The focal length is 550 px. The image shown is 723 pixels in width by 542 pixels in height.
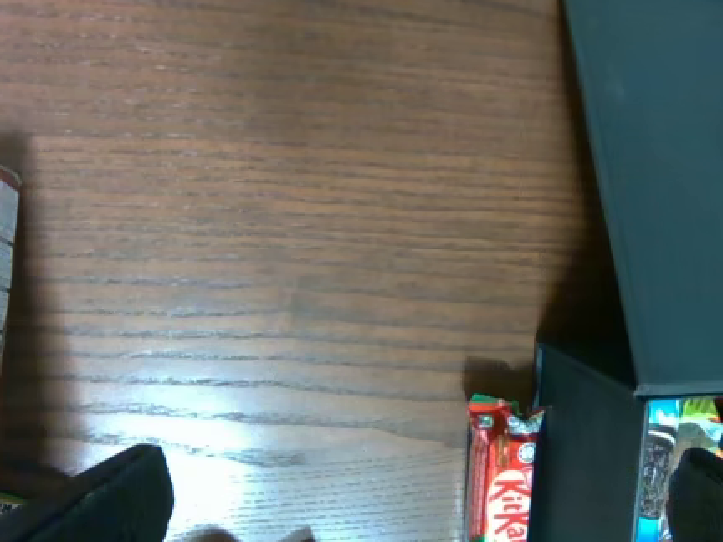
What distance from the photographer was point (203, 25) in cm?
21.8

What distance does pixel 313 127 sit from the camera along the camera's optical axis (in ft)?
0.746

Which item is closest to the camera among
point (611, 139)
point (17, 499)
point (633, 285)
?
point (633, 285)

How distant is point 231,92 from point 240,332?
0.097m

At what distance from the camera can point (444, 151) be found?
23.4cm

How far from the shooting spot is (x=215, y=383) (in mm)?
235

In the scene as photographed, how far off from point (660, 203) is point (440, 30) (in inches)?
4.49

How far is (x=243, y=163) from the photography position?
0.741ft

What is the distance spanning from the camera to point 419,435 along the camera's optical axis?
24.9cm

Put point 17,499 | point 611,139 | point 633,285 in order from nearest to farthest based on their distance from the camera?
point 633,285 < point 611,139 < point 17,499

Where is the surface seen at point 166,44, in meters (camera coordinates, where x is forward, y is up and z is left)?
(0.218, 0.087, 0.074)

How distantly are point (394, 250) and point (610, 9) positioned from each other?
5.48 inches

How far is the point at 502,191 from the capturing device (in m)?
0.239

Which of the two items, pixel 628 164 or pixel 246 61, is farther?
pixel 246 61

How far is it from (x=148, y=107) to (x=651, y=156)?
0.197 m

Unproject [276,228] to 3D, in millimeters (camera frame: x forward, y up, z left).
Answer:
(231, 18, 34)

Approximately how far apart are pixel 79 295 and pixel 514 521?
0.207m

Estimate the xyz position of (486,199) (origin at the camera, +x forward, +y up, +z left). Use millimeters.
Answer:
(239, 32, -56)

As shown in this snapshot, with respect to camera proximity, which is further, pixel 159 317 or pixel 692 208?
pixel 159 317

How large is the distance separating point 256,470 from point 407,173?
14.6 cm

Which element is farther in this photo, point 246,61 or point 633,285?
point 246,61

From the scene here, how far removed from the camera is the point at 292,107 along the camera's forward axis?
0.225 m

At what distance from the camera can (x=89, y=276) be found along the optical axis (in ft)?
0.737
